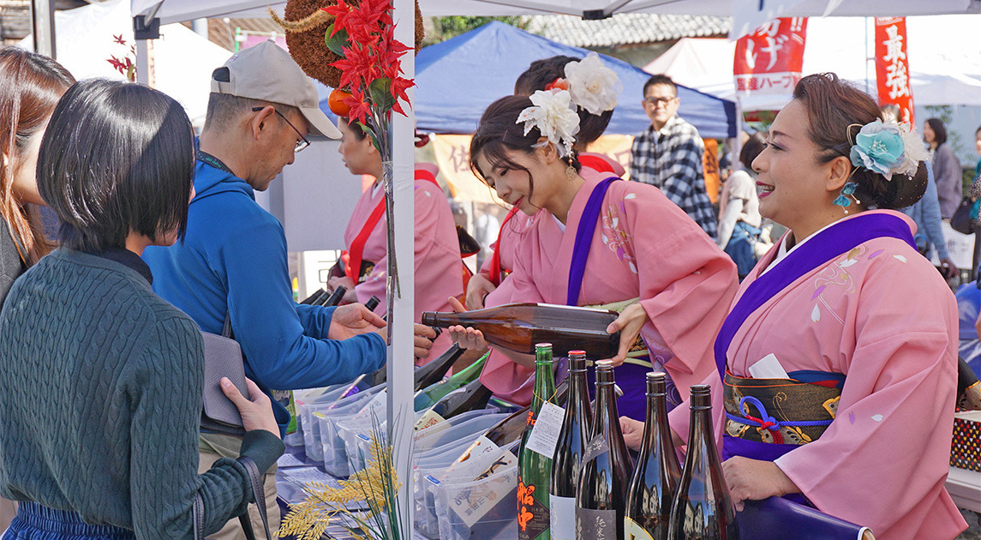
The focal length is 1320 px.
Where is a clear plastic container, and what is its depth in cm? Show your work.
Location: (455, 428)
Endpoints: (413, 446), (506, 414)
Span in the image = sqrt((506 - 413)^2 + (446 - 414)^2) = 98 px
Real span ≈ 20.8 cm
Depth = focal length * real span / span in the image = 1320 * 20.8 / 98 = 280.2 cm
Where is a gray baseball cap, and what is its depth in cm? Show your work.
Location: (275, 83)
Endpoints: (230, 58), (339, 130)
Span in the image = sqrt((339 - 230)^2 + (130 - 58)^2) = 131 px
Real span ≈ 25.3 cm
Depth = focal length * real span / span in the image = 1320 * 25.3 / 131 = 254.9 cm
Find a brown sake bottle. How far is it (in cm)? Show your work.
Location: (538, 327)
Endpoints: (421, 317), (618, 335)
Span in the image = sqrt((618 - 421)^2 + (335 - 317)^2) = 198 px
Real span ≈ 37.8 cm
Depth = focal length * real span / span in the image = 1320 * 37.8 / 198 = 252.0 cm
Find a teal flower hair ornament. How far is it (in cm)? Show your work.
Location: (887, 149)
Endpoints: (852, 146), (925, 154)
Span in the image = sqrt((925 - 852)^2 + (154 - 146)^2) = 73 px
Real span ≈ 12.6 cm
Depth = focal length * real span / span in the image = 1320 * 12.6 / 73 = 227.8 cm
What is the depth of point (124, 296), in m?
1.95
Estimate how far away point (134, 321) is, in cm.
192.6
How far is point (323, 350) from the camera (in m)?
2.45
